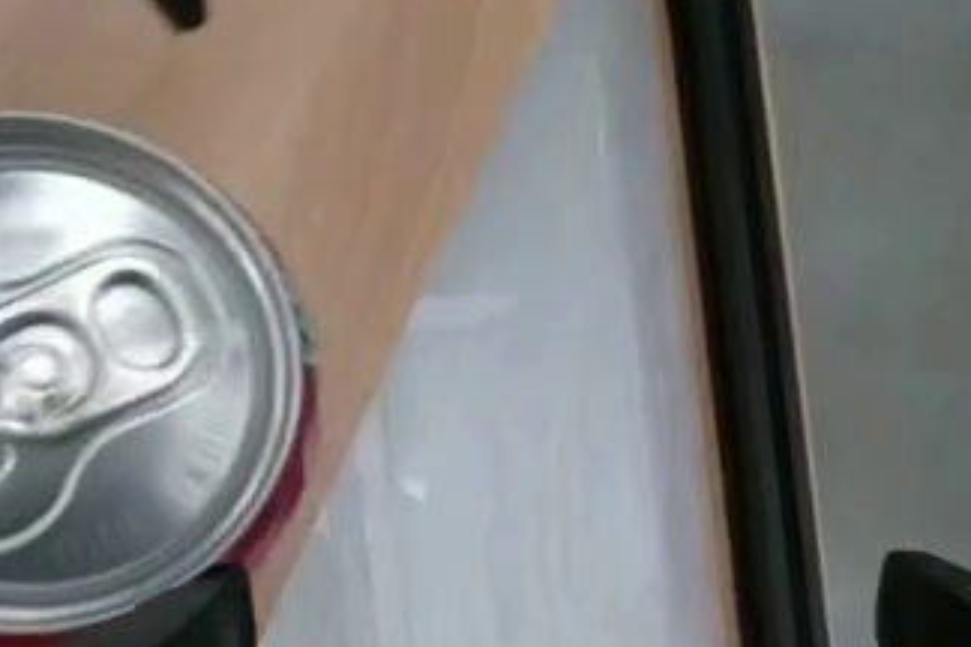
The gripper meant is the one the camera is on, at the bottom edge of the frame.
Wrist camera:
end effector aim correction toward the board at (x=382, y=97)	left: 3 centimeters, up: 5 centimeters
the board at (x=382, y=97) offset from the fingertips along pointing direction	17 centimeters
